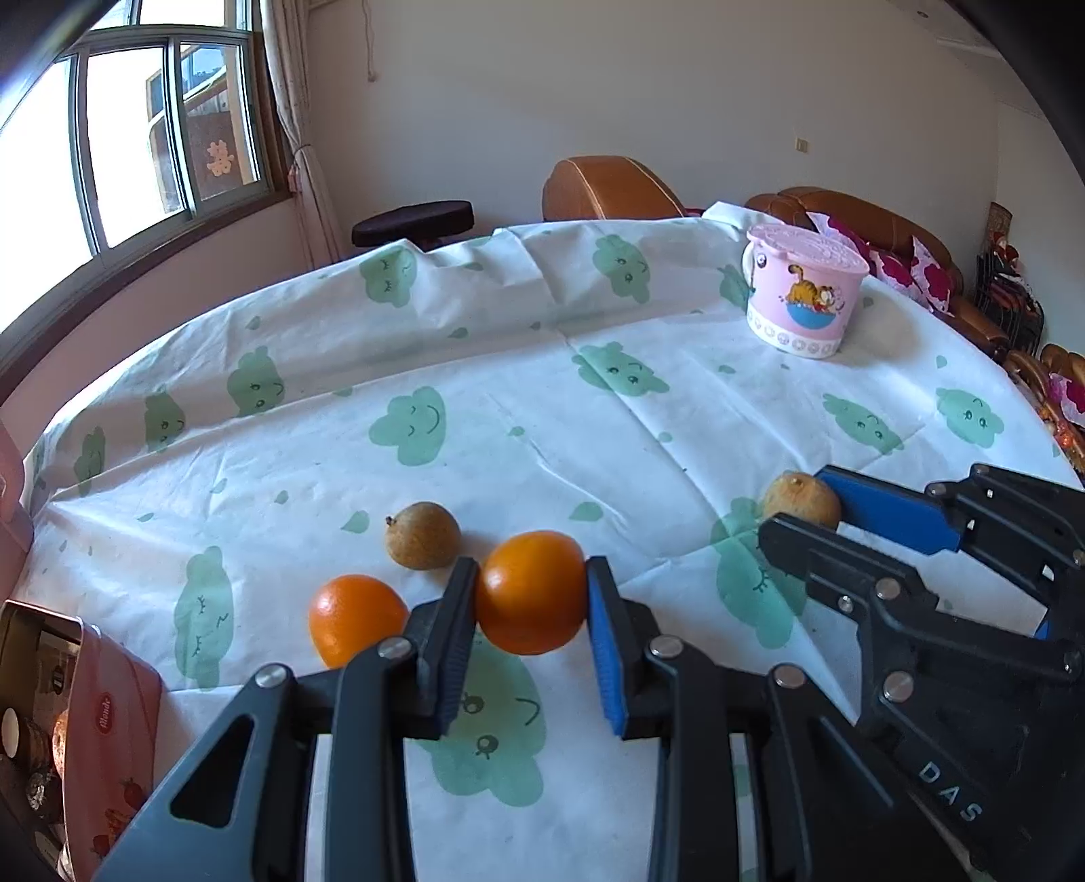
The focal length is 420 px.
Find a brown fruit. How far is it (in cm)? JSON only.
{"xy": [422, 534], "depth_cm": 14.4}
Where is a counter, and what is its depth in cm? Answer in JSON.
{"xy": [475, 380], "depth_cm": 24.7}
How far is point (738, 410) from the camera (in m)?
0.21
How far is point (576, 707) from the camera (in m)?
0.11
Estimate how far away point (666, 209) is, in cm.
97.5
